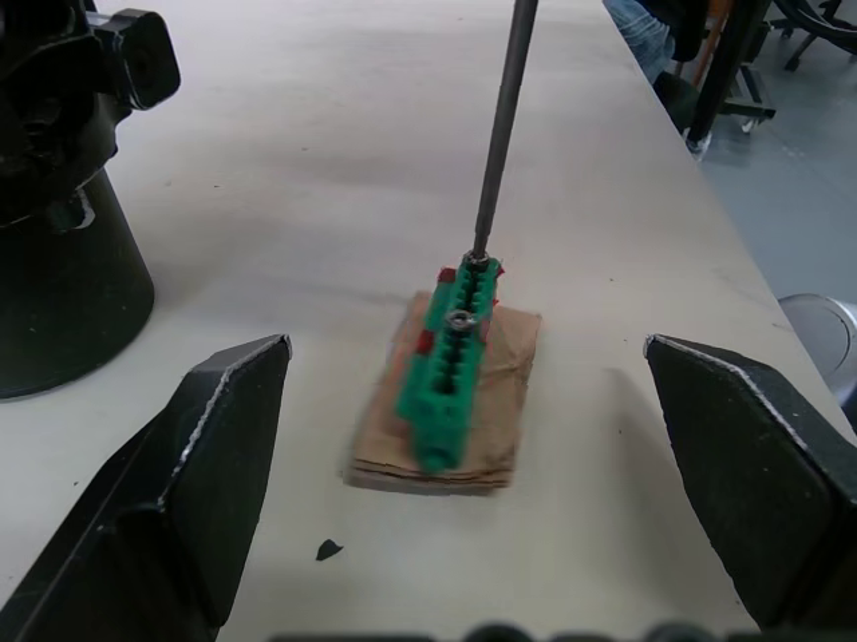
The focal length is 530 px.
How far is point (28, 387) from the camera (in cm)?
10.2
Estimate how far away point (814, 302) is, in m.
0.29
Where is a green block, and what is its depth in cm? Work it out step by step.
Pixel: (435, 397)
Edges: (412, 356), (478, 369)
Apparent size = √((478 - 412)² + (369 - 356)²) = 67 px
Actual size ≈ 1.2 cm
Distance = focal length · actual size / apparent size = 530 · 1.2 / 67 = 9.5 cm
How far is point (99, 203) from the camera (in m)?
0.10
